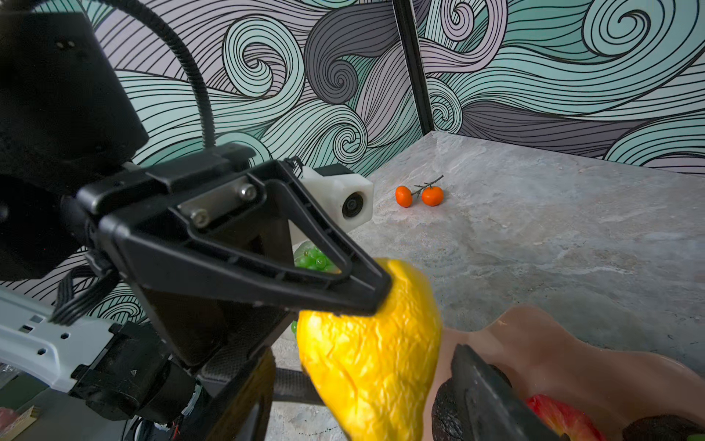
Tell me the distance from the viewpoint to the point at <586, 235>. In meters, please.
Depth: 0.342 m.
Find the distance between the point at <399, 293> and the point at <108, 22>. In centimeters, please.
The distance is about 63.9 cm.
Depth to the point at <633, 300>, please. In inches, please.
Roughly 10.6 in from the viewpoint.
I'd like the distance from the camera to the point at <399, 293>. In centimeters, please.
Close to 8.3 cm.
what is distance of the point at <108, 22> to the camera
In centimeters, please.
That's 41.4 cm.
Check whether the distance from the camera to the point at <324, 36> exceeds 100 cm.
no
